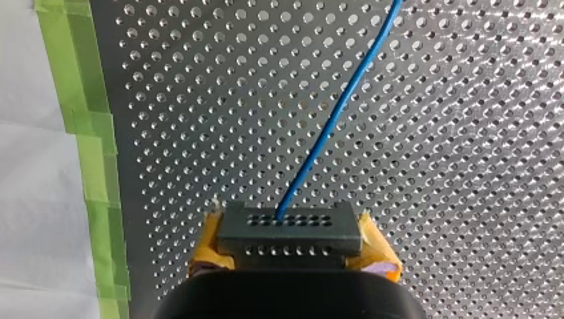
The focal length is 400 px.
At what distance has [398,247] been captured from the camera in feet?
1.56

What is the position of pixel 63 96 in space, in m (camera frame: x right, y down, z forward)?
(-0.219, -0.074, 0.399)

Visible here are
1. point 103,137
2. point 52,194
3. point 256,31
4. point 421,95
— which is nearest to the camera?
point 256,31

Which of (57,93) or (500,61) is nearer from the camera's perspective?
(500,61)

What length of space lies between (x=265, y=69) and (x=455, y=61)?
176 millimetres

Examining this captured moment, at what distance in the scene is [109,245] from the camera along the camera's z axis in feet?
1.59

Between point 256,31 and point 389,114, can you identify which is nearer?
point 256,31

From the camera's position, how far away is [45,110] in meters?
0.41

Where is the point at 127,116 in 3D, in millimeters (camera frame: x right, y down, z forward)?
(-159, -55, 407)

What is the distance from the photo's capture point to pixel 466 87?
382 mm

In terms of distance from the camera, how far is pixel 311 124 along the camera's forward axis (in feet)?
1.33

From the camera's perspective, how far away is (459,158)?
0.42m

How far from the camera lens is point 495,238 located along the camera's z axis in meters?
0.46

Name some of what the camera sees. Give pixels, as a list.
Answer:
- black connector (290, 222)
- blue cable (331, 126)

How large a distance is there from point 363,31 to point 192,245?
0.31m

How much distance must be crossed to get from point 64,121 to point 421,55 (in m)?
0.36

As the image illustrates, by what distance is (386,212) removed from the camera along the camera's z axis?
0.45 meters

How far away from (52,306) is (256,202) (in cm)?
33.4
